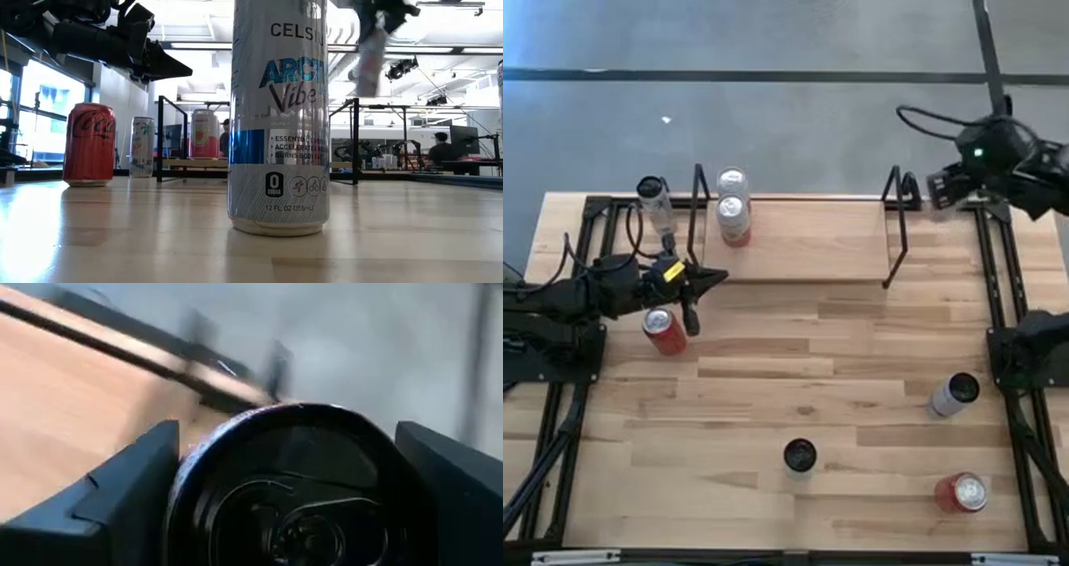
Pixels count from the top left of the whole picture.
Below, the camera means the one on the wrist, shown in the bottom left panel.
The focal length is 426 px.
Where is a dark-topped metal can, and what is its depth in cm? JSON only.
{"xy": [300, 503], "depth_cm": 8.2}
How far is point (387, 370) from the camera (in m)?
1.512
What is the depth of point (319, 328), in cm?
154.9
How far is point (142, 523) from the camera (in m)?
0.075
